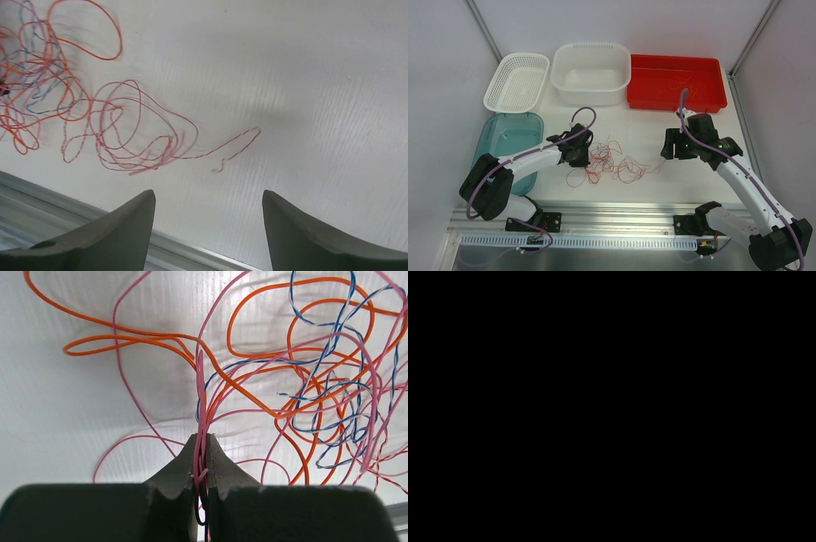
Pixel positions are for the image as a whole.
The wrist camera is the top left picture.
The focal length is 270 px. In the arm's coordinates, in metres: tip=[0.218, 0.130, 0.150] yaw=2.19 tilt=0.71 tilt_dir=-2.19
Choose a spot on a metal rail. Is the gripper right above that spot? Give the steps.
Metal rail: at (194, 262)
Where the gripper would land: (248, 154)
Error right in the image: about -0.065 m
Error up in the image: about -0.143 m
Image right, in the arm's axes = (cos(yaw), sin(yaw)) = (cos(2.19), sin(2.19)) = (-0.580, 0.814)
Image up, in the arm's axes = (-sin(yaw), cos(yaw)) = (-0.814, -0.580)
Move = error right * image right + error up * image up = -0.065 * (-0.580, 0.814) + (-0.143) * (-0.814, -0.580) = (0.154, 0.030) m
New position = tip + move = (0.218, 0.130) + (0.154, 0.030) = (0.372, 0.160) m
Distance to move = sqrt(0.154^2 + 0.030^2) = 0.157 m
Lined up (within 0.02 m)? 0.157 >= 0.02, so no
